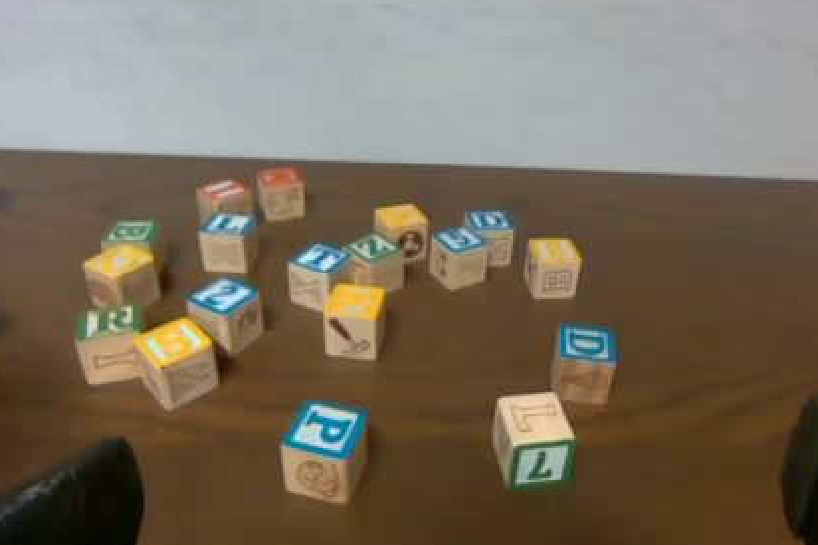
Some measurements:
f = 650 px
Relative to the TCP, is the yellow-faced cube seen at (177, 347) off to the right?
nope

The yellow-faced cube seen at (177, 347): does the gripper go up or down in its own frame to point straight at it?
Down.

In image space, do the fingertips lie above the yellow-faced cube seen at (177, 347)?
Nope.

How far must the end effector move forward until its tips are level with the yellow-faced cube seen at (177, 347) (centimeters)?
Approximately 20.1 centimeters.

